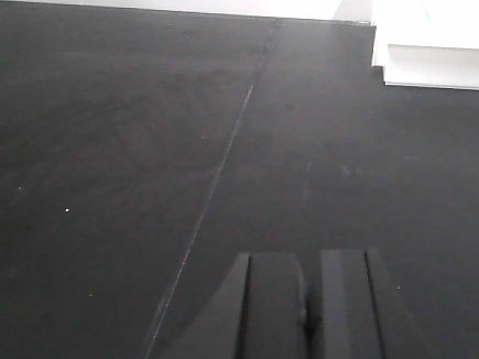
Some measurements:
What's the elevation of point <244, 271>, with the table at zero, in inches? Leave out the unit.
7
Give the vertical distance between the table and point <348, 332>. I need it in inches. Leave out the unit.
7
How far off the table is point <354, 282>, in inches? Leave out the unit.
7
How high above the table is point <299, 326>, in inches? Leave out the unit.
7
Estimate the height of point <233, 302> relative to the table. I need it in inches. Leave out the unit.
7
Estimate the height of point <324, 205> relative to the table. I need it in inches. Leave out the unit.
0
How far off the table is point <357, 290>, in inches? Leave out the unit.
7
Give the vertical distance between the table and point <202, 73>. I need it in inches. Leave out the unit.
0
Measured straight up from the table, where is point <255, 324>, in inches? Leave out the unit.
7
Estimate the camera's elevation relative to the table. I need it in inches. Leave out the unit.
10
